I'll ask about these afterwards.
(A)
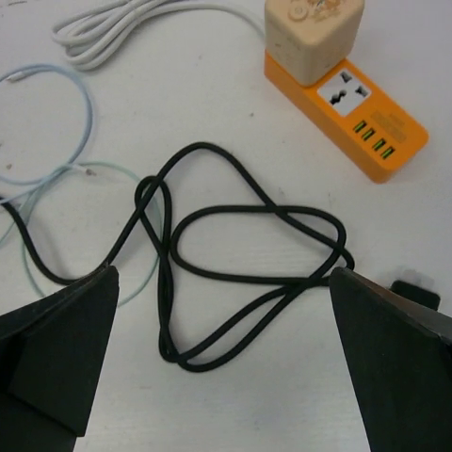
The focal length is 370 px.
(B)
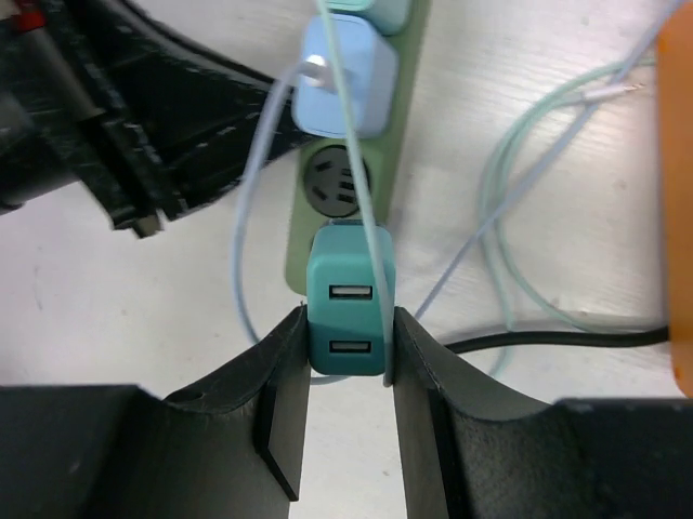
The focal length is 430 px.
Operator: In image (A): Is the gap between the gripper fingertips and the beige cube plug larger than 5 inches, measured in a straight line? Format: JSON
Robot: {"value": true}
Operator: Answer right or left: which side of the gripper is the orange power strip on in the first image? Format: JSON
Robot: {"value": "right"}
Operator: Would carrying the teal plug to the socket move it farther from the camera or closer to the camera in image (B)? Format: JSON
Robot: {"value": "farther"}
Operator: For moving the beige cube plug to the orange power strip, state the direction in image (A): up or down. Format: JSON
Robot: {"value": "down"}
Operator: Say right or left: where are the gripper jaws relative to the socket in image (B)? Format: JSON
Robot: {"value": "left"}
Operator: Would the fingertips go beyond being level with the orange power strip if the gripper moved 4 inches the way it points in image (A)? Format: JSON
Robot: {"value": false}
